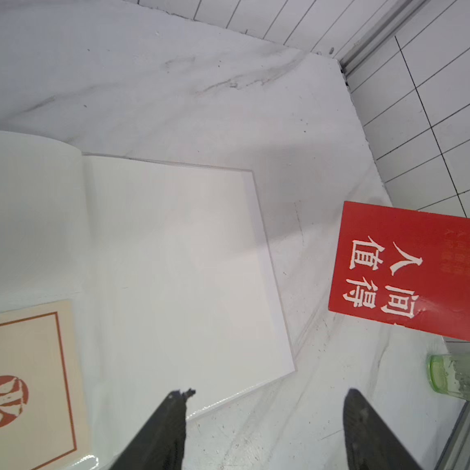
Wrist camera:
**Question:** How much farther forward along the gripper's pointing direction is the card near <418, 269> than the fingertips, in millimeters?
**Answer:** Something like 127 mm.

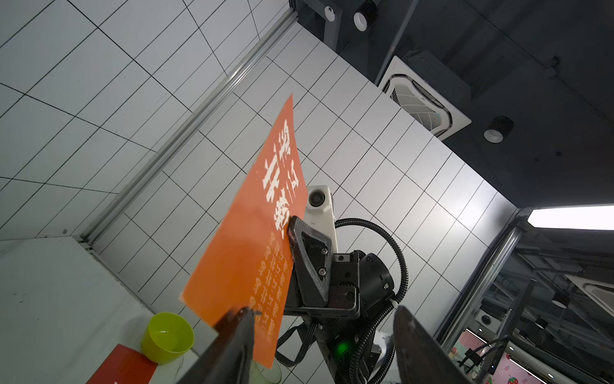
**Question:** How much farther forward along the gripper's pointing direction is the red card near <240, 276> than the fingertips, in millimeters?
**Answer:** Something like 9 mm.

